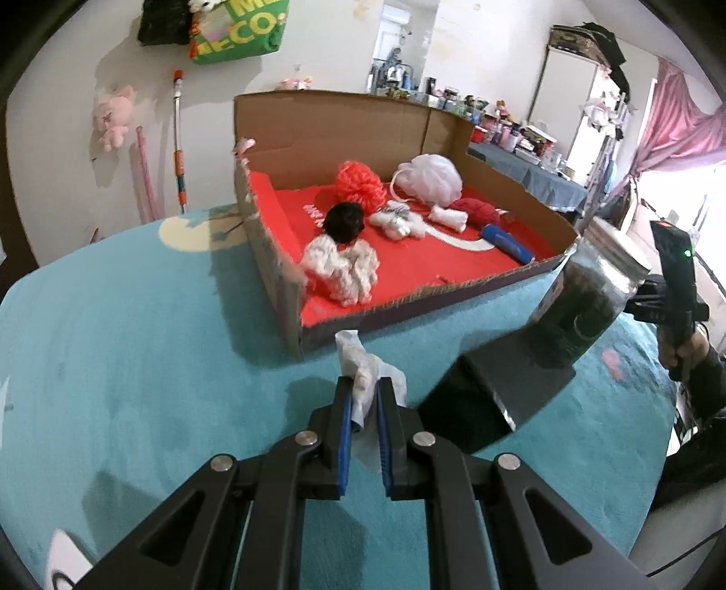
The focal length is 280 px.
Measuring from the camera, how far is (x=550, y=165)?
102.6cm

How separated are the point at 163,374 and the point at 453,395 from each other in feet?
0.565

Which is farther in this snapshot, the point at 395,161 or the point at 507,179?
the point at 395,161

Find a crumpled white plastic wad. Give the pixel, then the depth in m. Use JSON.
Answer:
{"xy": [365, 367], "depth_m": 0.123}

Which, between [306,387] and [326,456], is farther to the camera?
[306,387]

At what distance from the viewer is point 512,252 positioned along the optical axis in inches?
12.05

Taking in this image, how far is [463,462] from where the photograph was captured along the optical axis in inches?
2.64

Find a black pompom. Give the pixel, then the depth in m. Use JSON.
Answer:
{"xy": [345, 219], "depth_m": 0.248}

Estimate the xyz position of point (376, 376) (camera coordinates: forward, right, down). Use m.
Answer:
(0.123, 0.006, 0.028)

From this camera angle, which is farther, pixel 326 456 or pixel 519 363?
pixel 519 363

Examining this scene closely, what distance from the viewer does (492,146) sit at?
1.004m

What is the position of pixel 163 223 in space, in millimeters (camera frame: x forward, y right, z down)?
(258, -241, -110)

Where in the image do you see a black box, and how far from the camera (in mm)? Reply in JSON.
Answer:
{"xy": [494, 390], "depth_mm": 100}

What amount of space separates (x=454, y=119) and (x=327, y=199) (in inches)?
10.29

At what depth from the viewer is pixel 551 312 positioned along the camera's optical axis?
166 millimetres

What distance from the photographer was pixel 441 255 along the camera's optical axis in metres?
0.275

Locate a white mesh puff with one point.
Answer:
(431,175)

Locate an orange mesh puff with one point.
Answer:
(360, 183)

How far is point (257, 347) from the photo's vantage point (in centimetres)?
17.2

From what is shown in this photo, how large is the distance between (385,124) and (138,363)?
39.6 cm

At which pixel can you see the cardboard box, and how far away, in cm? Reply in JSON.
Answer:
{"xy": [281, 290], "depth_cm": 14.1}

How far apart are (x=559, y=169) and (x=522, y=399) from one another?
1.597 metres

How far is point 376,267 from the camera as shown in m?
0.224
